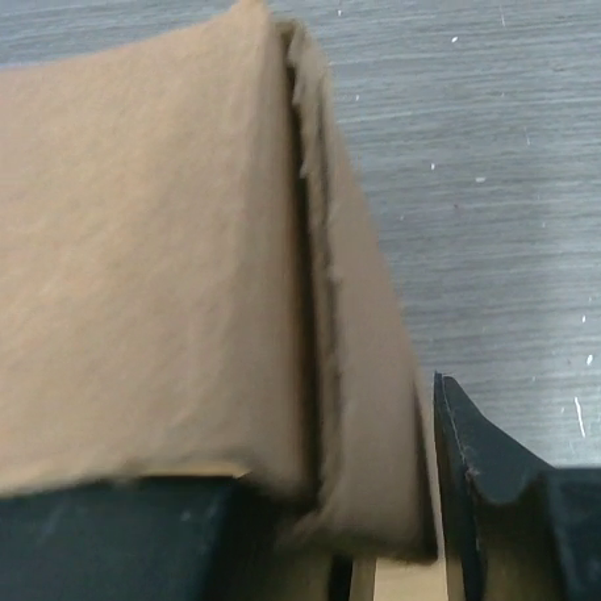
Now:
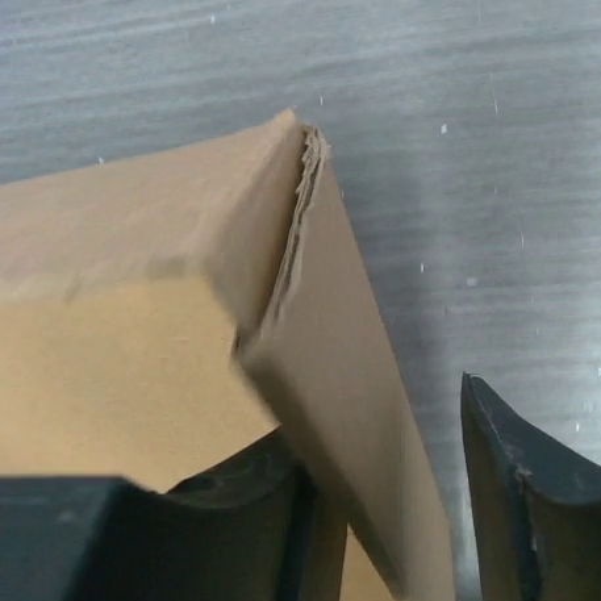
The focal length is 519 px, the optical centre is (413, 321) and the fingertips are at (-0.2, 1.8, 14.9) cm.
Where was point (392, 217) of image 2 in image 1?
[404, 119]
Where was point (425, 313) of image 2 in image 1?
[436, 209]
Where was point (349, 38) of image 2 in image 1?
out of view
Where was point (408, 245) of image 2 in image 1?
[419, 145]
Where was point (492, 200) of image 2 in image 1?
[500, 104]
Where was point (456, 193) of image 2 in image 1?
[466, 98]
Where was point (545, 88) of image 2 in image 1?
[547, 5]
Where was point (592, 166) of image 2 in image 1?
[592, 74]
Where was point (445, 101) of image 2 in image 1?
[455, 15]
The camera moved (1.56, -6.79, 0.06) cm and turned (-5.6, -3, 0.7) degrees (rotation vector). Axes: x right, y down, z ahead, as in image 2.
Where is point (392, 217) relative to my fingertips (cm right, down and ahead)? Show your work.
In image 1: (404, 119)
Lens distortion: small
Without the rotation = (404, 119) rotated by (5.6, 3, -0.7) degrees = (429, 58)
Parallax in y = 58 - 217 = -159 px
Pixels from centre = 58 - 321 = -263 px
Depth = (focal length · move down - pixels from centre · move ahead) / parallax = (519 · (-6.79) - (-263) · 0.06) / (-159) = (-3524.01 - (-15.78)) / (-159) = -3508.23 / (-159) = 22.1 cm
Right of the camera = (x - centre x) · depth / focal length = (392 - 413) · 22.1 / 519 = -0.9 cm
Down from the camera = (y - centre y) · depth / focal length = (217 - 321) · 22.1 / 519 = -4.4 cm
Offset = (right, down, depth) - fingertips = (-0.9, -4.4, 22.1) - (-0.2, 1.8, 14.9) = (-0.7, -6.2, 7.2) cm
Between the fingers? no
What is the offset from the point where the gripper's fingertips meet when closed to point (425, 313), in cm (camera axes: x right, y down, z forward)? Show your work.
In image 1: (436, 209)
Lens distortion: small
Without the rotation = (436, 209) rotated by (5.6, 3, -0.7) degrees = (463, 154)
Parallax in y = 154 - 313 = -159 px
Pixels from centre = 154 - 321 = -167 px
Depth = (focal length · move down - pixels from centre · move ahead) / parallax = (519 · (-6.79) - (-167) · 0.06) / (-159) = (-3524.01 - (-10.02)) / (-159) = -3513.99 / (-159) = 22.1 cm
Right of the camera = (x - centre x) · depth / focal length = (425 - 413) · 22.1 / 519 = 0.5 cm
Down from the camera = (y - centre y) · depth / focal length = (313 - 321) · 22.1 / 519 = -0.3 cm
Offset = (right, down, depth) - fingertips = (0.5, -0.3, 22.1) - (-0.2, 1.8, 14.9) = (0.7, -2.1, 7.2) cm
Between the fingers? no
